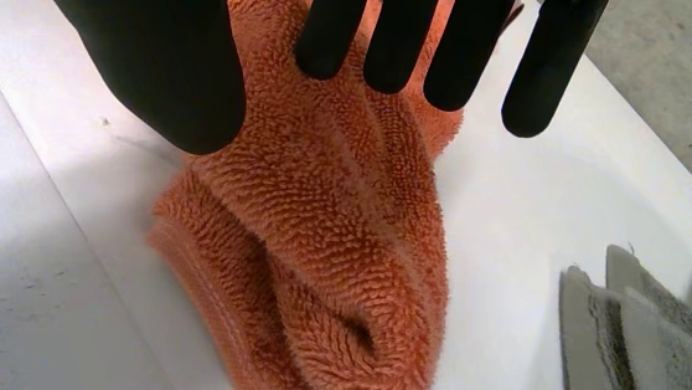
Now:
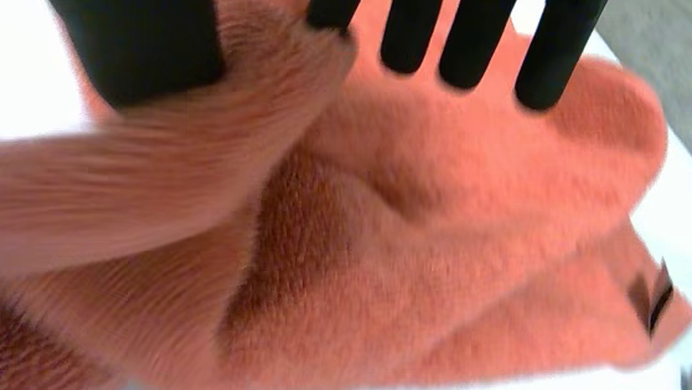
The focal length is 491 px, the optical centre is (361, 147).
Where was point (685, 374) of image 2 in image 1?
[563, 275]
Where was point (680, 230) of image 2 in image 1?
[576, 138]
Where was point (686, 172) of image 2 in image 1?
[589, 83]
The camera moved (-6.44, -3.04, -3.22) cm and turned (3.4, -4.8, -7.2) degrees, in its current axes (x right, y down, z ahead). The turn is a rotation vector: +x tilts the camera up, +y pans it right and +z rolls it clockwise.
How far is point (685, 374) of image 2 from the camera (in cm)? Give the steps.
In image 1: (563, 275)
Lens distortion: small
Corrected for the turn = (563, 275) rotated by (-3.4, 4.8, 7.2) degrees = (596, 341)
Disparity in x = 596 - 685 = -89 px
Pixels from centre = 596 - 361 = 235 px
Depth = (focal length * move right - pixels from centre * move ahead) / disparity = (491 * (-6.44) - 235 * (-3.22)) / (-89) = (-3162.04 - (-756.7)) / (-89) = -2405.34 / (-89) = 27.0 cm
